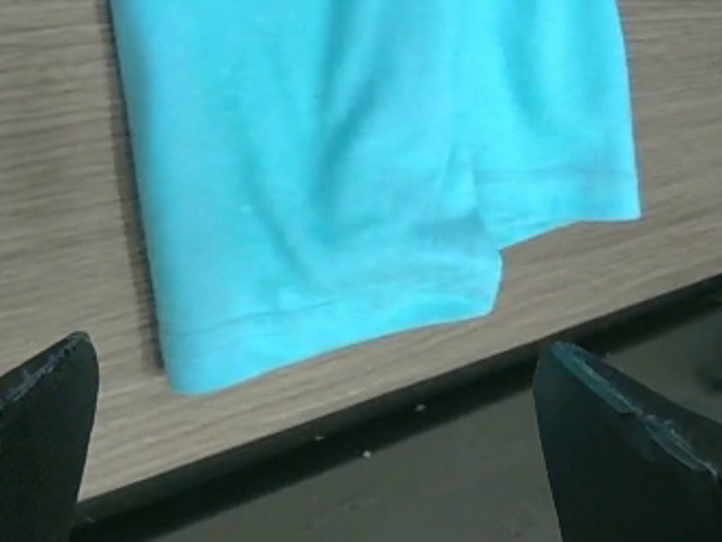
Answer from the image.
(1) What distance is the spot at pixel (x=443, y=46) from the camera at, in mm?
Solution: About 249 millimetres
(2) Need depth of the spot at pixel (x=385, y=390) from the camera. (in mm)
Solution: About 285 millimetres
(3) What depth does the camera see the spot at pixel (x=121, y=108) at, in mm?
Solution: About 213 millimetres
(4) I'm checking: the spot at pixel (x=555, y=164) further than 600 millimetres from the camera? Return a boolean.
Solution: False
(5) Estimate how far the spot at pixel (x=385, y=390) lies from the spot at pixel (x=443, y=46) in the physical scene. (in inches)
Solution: About 4.5 inches
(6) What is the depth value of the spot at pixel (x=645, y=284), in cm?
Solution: About 35.4 centimetres
